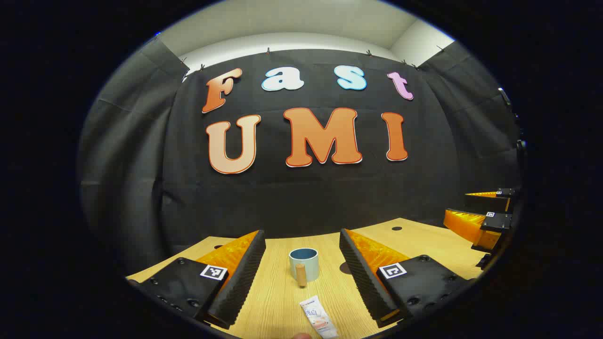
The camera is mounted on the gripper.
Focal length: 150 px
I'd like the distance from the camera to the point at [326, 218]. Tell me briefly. I'd estimate 74.6 cm.
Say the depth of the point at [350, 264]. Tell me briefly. It's about 9.5 cm away.
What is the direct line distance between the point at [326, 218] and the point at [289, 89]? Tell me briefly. Around 85.5 cm.
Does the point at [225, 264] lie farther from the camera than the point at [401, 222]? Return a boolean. False
